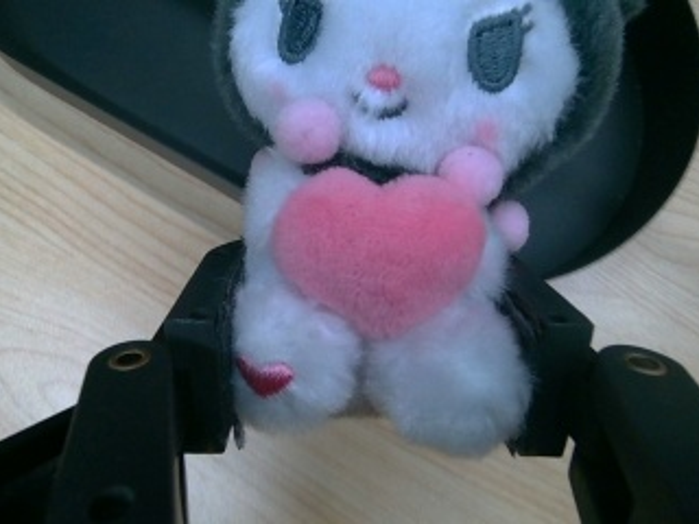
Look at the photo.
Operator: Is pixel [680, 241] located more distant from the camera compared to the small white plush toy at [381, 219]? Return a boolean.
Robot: True
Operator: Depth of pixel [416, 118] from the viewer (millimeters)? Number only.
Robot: 64
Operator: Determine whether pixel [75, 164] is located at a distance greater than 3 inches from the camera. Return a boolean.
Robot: True
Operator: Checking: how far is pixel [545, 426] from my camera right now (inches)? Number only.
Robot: 3.1
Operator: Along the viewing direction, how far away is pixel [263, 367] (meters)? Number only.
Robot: 0.068
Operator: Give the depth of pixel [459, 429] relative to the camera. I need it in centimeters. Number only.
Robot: 6.5
